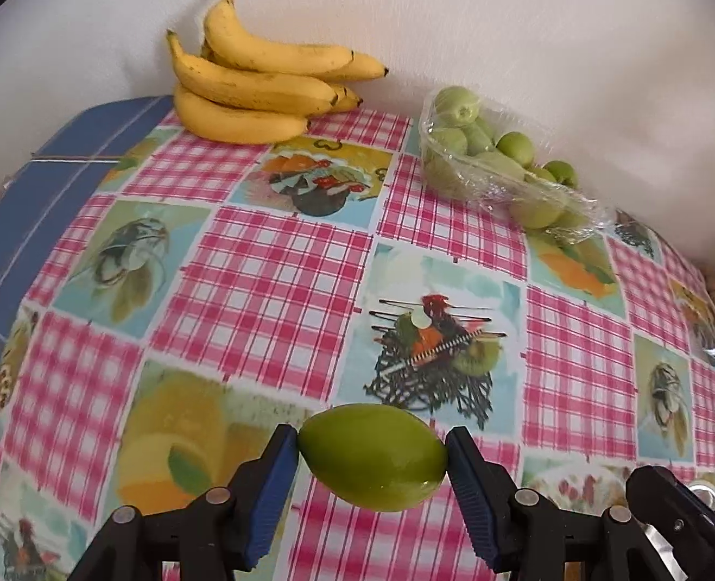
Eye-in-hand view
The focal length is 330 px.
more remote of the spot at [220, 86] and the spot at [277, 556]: the spot at [220, 86]
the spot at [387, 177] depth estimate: 28.5cm
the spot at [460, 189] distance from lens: 25.0cm
